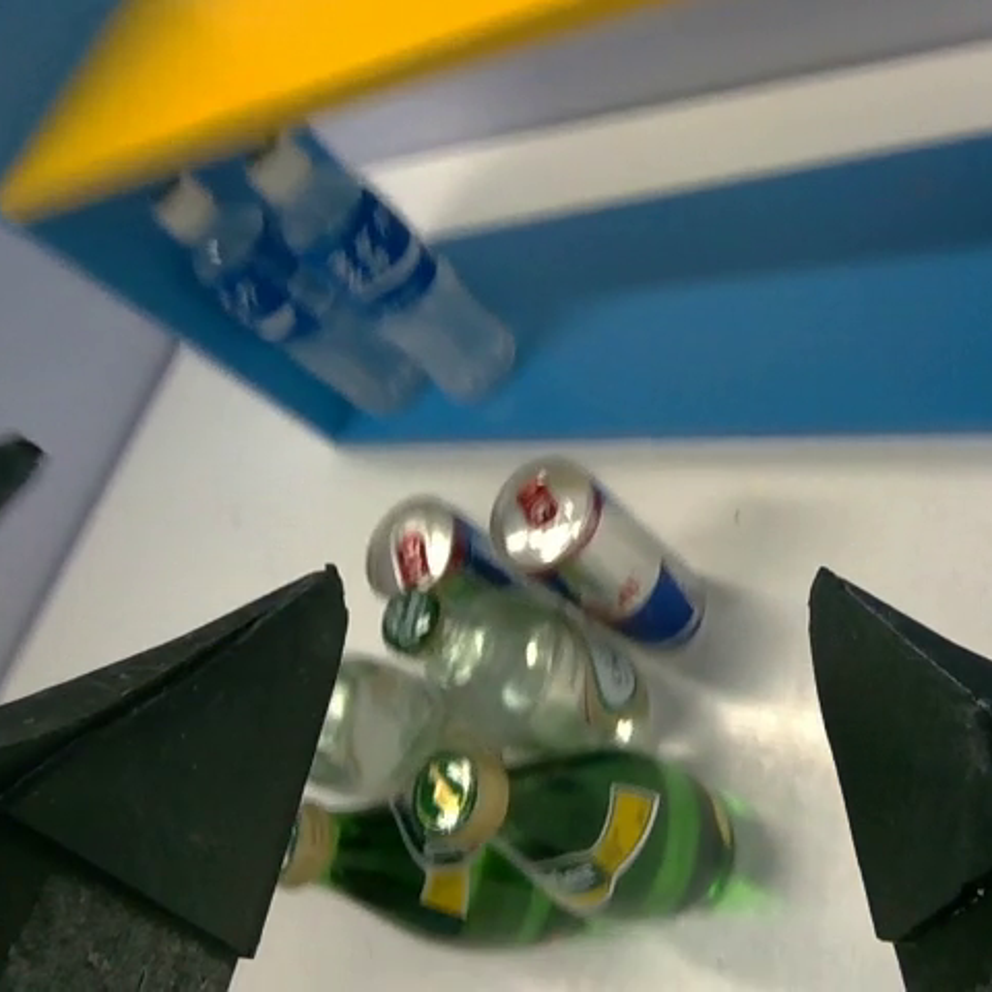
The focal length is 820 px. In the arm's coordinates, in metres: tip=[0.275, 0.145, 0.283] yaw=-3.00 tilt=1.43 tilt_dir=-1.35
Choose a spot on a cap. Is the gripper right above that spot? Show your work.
Cap: pixel (187, 207)
Going straight down, the gripper lands at: (893, 815)
Offset right in the picture ≈ -0.294 m
Offset up in the picture ≈ 0.318 m
Picture right, in the arm's axes = (cos(yaw), sin(yaw)) = (cos(-3.00), sin(-3.00)) = (-0.990, -0.141)
Picture up, in the arm's axes = (-sin(yaw), cos(yaw)) = (0.141, -0.990)
Move = offset right × picture right + offset up × picture up = -0.294 × (-0.990, -0.141) + 0.318 × (0.141, -0.990) = (0.336, -0.273) m
Goal = tip + move = (0.275, 0.145) + (0.336, -0.273) = (0.611, -0.128) m
Length of the move = √(0.336² + (-0.273)²) = 0.433 m
Lined up (within 0.02 m)? 0.433 ≥ 0.02, so no
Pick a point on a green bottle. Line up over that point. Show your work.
Green bottle: pixel (614, 831)
Going straight down, the gripper lands at: (893, 815)
Offset right in the picture ≈ -0.074 m
Offset up in the picture ≈ -0.018 m
Picture right, in the arm's axes = (cos(yaw), sin(yaw)) = (cos(-3.00), sin(-3.00)) = (-0.990, -0.141)
Picture up, in the arm's axes = (-sin(yaw), cos(yaw)) = (0.141, -0.990)
Move = offset right × picture right + offset up × picture up = -0.074 × (-0.990, -0.141) + (-0.018) × (0.141, -0.990) = (0.071, 0.028) m
Goal = tip + move = (0.275, 0.145) + (0.071, 0.028) = (0.346, 0.173) m
Length of the move = √(0.071² + 0.028²) = 0.076 m
Lined up already (within 0.02 m)? 0.076 ≥ 0.02, so no
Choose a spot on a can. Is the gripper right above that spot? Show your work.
Can: pixel (559, 525)
Going straight down, the gripper lands at: (893, 815)
Offset right in the picture ≈ -0.090 m
Offset up in the picture ≈ 0.101 m
Picture right, in the arm's axes = (cos(yaw), sin(yaw)) = (cos(-3.00), sin(-3.00)) = (-0.990, -0.141)
Picture up, in the arm's axes = (-sin(yaw), cos(yaw)) = (0.141, -0.990)
Move = offset right × picture right + offset up × picture up = -0.090 × (-0.990, -0.141) + 0.101 × (0.141, -0.990) = (0.103, -0.087) m
Goal = tip + move = (0.275, 0.145) + (0.103, -0.087) = (0.378, 0.058) m
Length of the move = √(0.103² + (-0.087)²) = 0.135 m
Lined up (within 0.02 m)? 0.135 ≥ 0.02, so no
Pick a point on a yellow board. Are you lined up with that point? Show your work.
Yellow board: pixel (187, 81)
Going straight down, the gripper lands at: (893, 815)
Offset right in the picture ≈ -0.208 m
Offset up in the picture ≈ 0.293 m
Picture right, in the arm's axes = (cos(yaw), sin(yaw)) = (cos(-3.00), sin(-3.00)) = (-0.990, -0.141)
Picture up, in the arm's axes = (-sin(yaw), cos(yaw)) = (0.141, -0.990)
Move = offset right × picture right + offset up × picture up = -0.208 × (-0.990, -0.141) + 0.293 × (0.141, -0.990) = (0.247, -0.261) m
Goal = tip + move = (0.275, 0.145) + (0.247, -0.261) = (0.522, -0.116) m
Length of the move = √(0.247² + (-0.261)²) = 0.359 m
Lined up (within 0.02 m)? 0.359 ≥ 0.02, so no
